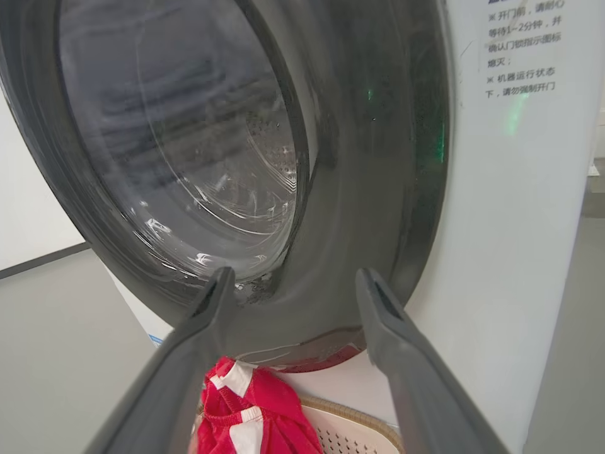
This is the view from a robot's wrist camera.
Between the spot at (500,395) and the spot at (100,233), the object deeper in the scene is the spot at (100,233).
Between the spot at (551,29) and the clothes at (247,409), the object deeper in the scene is the clothes at (247,409).
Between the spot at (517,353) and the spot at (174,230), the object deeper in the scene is the spot at (174,230).
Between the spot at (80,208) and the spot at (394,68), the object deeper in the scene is the spot at (80,208).
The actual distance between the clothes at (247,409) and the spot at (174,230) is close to 22.6 centimetres.
